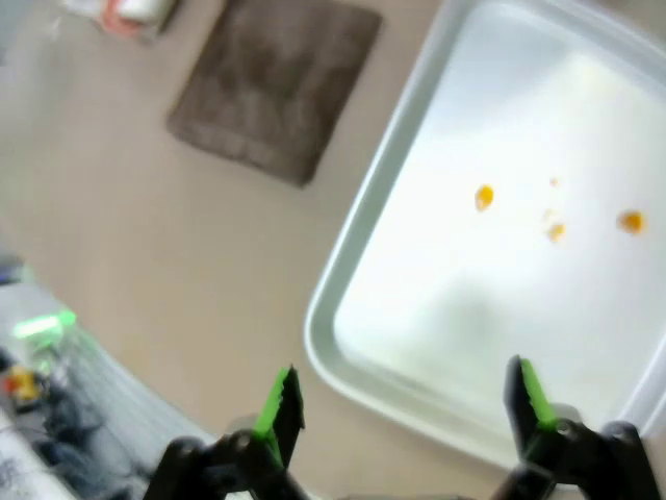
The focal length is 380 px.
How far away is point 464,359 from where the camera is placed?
0.880 ft

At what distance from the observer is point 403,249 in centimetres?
27.7

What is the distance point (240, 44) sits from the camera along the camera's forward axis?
295 millimetres

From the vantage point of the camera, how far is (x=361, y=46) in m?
0.267

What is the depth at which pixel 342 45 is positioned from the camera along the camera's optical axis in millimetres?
269

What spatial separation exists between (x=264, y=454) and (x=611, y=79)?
337 millimetres

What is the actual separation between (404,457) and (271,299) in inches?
6.96

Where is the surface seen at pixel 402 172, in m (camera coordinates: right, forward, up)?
(0.056, 0.273, 0.066)

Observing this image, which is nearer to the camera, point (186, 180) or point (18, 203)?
point (186, 180)

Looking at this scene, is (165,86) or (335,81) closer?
(335,81)

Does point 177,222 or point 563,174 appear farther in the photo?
point 177,222

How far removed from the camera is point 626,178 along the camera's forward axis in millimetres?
221

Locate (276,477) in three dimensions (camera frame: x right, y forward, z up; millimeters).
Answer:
(-12, 77, -50)

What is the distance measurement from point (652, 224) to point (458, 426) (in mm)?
221

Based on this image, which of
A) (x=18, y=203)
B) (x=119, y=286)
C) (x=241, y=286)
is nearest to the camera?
(x=241, y=286)

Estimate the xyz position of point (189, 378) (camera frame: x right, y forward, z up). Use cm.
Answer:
(-13.6, 34.8, -11.7)

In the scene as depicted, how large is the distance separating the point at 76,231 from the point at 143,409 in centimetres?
33.1

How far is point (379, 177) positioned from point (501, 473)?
0.261 m

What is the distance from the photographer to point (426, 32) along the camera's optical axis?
0.259 metres

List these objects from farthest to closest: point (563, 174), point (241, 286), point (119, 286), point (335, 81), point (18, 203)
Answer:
1. point (18, 203)
2. point (119, 286)
3. point (241, 286)
4. point (335, 81)
5. point (563, 174)

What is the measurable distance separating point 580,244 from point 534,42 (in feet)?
0.534

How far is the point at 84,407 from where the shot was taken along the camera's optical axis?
59.6 centimetres

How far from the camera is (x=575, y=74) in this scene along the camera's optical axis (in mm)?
226
